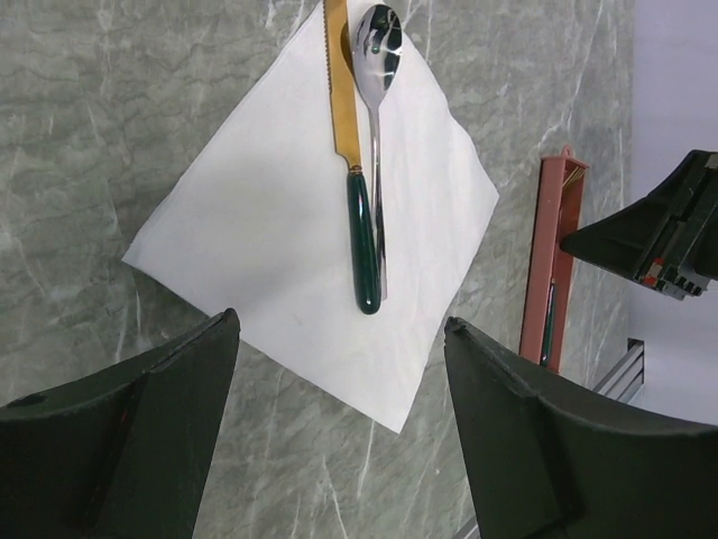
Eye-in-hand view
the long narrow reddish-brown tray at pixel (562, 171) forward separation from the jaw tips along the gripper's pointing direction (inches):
9.3
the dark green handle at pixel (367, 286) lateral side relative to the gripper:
right
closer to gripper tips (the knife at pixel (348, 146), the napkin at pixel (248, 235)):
napkin
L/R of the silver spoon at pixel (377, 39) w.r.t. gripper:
right
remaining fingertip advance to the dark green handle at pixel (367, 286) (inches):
3.0
